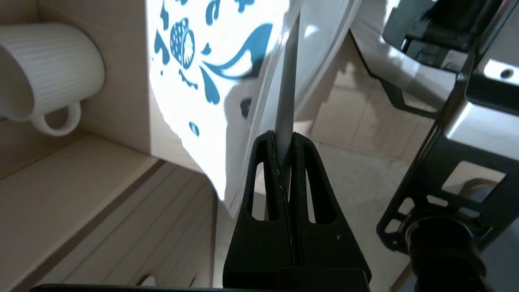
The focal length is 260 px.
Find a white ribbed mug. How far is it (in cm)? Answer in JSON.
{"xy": [45, 73], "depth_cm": 25.9}
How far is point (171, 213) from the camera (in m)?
0.981
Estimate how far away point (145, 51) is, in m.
0.303
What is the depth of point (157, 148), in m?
0.373
